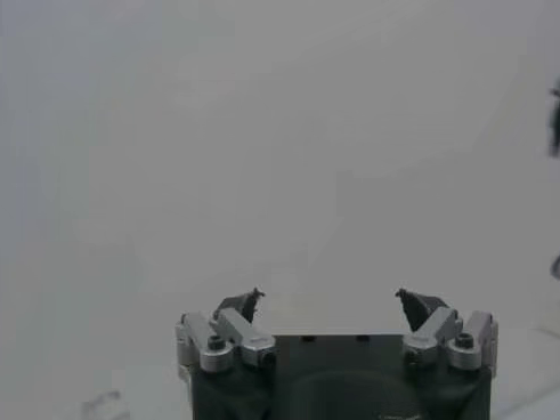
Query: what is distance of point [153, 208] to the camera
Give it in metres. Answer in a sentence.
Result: The range from the camera to point [153, 208] is 0.680 m.
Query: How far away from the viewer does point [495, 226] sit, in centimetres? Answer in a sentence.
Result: From where the picture was taken, point [495, 226] is about 59.1 cm away.
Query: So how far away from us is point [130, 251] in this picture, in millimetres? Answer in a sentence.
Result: The z-distance from the camera to point [130, 251] is 683 mm.
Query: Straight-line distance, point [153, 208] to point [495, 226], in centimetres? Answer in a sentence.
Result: A string stretched from point [153, 208] to point [495, 226] would measure 58.5 cm.
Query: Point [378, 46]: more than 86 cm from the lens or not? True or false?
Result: False.
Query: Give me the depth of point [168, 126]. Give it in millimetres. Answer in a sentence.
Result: The distance between the lens and point [168, 126] is 682 mm.
